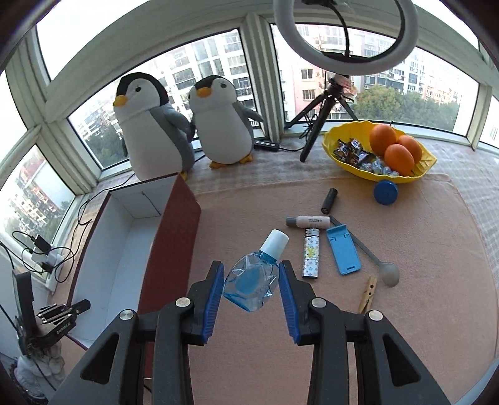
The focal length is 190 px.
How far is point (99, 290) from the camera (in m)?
0.27
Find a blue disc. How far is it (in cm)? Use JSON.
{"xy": [385, 190], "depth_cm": 28.2}
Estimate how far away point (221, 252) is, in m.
0.31
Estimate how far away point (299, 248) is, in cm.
29.2
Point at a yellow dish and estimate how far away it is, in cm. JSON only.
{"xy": [359, 130], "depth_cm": 40.0}
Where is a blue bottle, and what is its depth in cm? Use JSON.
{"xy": [250, 284], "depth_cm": 11.5}
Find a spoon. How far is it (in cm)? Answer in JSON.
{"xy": [389, 270], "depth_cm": 22.8}
